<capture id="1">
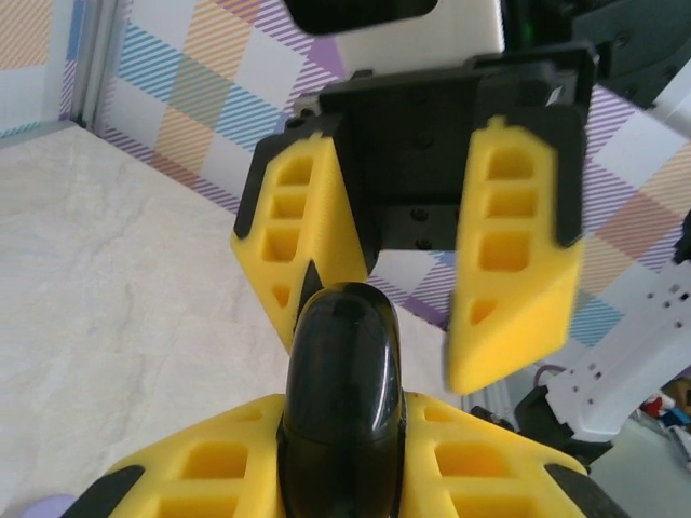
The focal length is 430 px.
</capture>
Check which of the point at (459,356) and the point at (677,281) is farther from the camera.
The point at (677,281)
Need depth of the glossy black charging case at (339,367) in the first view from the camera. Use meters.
0.066m
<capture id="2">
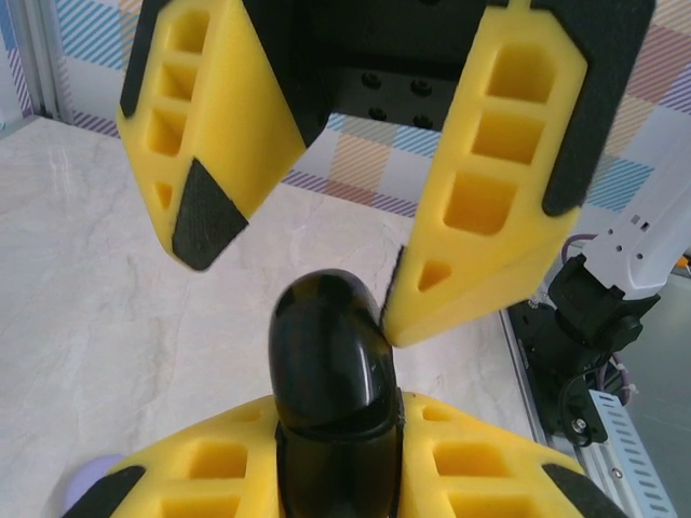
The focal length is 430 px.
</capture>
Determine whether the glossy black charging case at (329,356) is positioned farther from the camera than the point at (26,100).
No
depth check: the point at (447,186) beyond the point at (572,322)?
No
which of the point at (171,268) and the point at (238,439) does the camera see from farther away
The point at (171,268)
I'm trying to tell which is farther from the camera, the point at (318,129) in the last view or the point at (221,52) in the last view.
The point at (318,129) in the last view
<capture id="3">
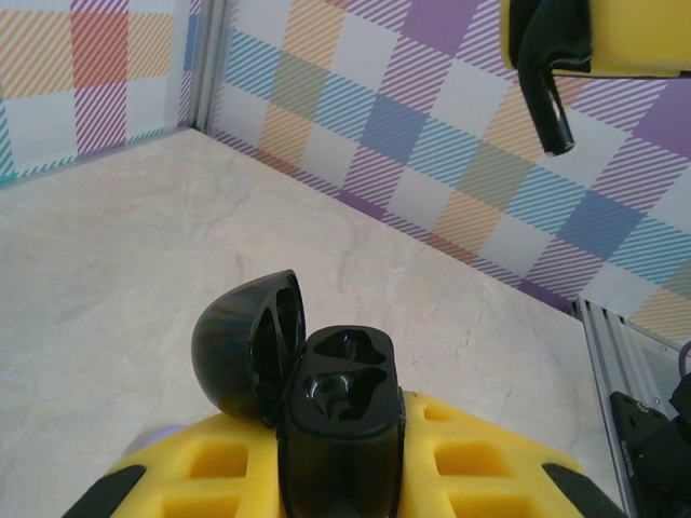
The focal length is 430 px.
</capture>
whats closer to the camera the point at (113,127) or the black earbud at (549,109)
The black earbud at (549,109)
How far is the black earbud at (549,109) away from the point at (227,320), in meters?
0.077m
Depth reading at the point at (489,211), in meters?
0.692m
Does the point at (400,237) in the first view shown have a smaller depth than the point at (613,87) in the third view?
Yes
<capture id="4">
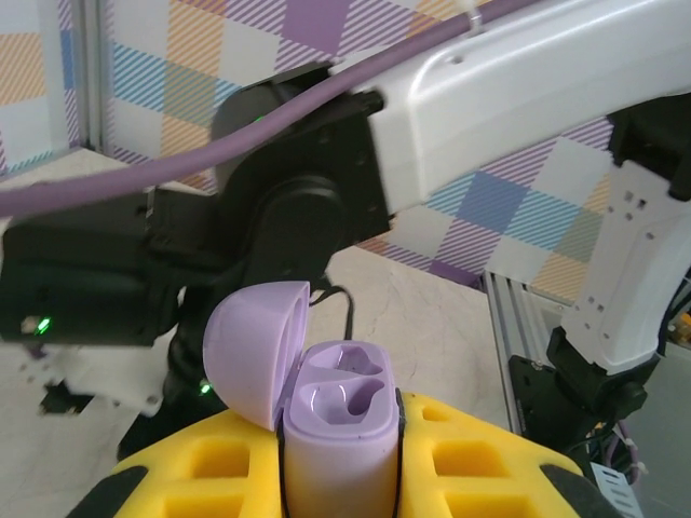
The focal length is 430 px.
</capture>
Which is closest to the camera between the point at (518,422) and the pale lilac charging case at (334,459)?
The pale lilac charging case at (334,459)
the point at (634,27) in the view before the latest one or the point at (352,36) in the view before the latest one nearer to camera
The point at (634,27) in the view before the latest one
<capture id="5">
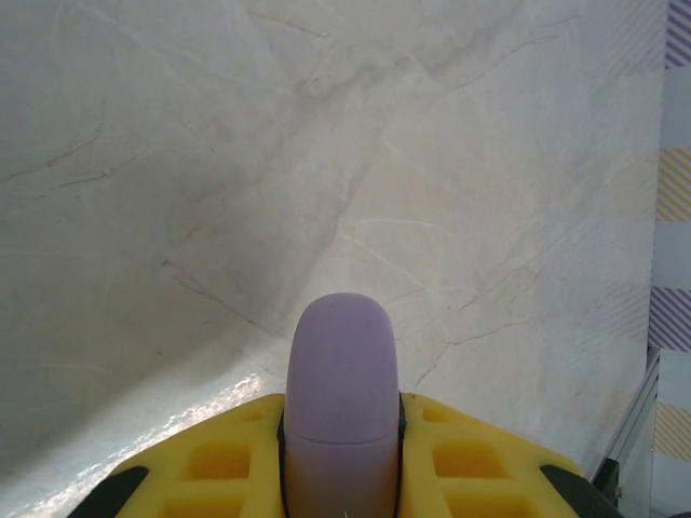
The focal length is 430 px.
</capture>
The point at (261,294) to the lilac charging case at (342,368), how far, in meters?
0.057m
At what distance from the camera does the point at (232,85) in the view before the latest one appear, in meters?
0.676m
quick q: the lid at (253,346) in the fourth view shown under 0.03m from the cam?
No
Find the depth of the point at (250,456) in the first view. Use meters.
0.064m
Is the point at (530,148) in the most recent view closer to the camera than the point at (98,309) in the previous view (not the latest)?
No
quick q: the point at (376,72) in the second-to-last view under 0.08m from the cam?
No
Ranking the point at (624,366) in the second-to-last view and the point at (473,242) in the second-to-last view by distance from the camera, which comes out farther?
The point at (473,242) in the second-to-last view
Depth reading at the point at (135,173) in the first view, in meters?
0.637m
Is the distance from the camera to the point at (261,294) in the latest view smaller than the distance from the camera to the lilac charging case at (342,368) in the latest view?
No
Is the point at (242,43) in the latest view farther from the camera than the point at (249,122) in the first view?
No
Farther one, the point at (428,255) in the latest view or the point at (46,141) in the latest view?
The point at (428,255) in the latest view
